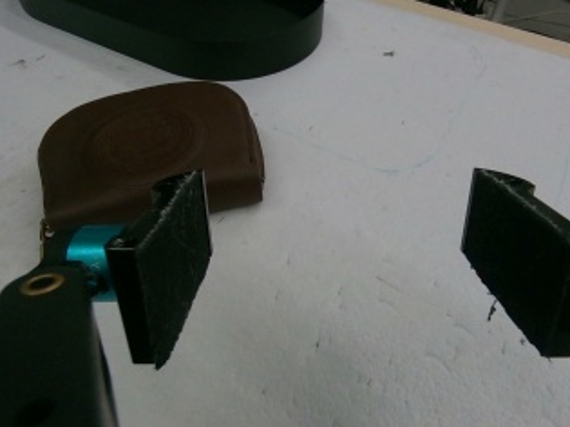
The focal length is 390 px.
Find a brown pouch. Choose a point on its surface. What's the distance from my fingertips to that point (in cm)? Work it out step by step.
Where the fingertips would meet: at (336, 239), depth ≈ 11.2 cm
Brown pouch: at (152, 132), depth ≈ 19.7 cm
Ahead = object depth - fingertip depth = 19.7 - 11.2 = 8.5 cm
Right of the fingertips ≈ -8.5 cm
Down from the fingertips ≈ -4.8 cm
Distance = sqrt(ahead^2 + right^2 + down^2) = sqrt(8.5^2 + (-8.5)^2 + (-4.8)^2) = 12.9 cm
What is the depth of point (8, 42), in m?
0.308
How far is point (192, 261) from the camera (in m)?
0.095
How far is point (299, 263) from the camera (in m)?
0.186
